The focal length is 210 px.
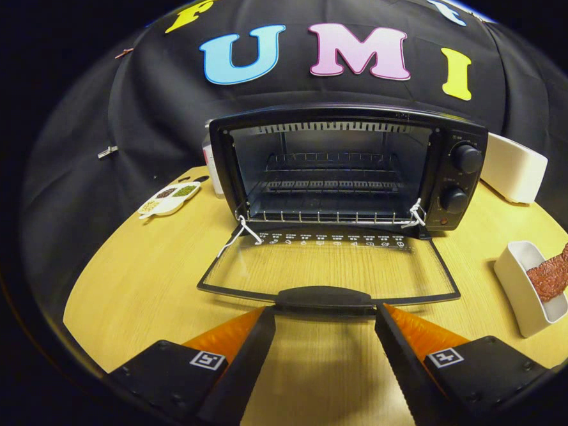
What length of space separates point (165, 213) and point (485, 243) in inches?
24.71

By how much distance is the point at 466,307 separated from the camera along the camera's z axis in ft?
0.46

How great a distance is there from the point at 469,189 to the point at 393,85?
0.59m

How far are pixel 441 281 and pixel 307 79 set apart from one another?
0.72 metres

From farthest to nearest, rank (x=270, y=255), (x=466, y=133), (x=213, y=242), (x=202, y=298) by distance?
(x=213, y=242)
(x=270, y=255)
(x=202, y=298)
(x=466, y=133)

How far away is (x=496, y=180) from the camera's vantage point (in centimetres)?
30.2

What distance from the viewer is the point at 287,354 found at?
0.15 metres

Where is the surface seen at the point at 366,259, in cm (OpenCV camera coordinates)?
(10.2, 6.7, 24.0)

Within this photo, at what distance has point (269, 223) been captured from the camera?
0.939ft

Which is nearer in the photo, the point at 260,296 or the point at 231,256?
the point at 260,296

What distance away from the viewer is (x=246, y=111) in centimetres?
22.0

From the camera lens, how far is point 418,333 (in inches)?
3.09

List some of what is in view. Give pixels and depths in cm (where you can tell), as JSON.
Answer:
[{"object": "toaster oven", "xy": [349, 169], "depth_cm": 38.2}, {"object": "food", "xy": [555, 271]}]

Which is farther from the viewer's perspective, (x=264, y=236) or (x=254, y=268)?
(x=264, y=236)

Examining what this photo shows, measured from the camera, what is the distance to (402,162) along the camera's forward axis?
0.29 meters

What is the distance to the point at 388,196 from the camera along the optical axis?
311 millimetres

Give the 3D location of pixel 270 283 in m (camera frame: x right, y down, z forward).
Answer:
(-0.018, 0.092, 0.229)

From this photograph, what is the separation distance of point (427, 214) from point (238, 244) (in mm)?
269
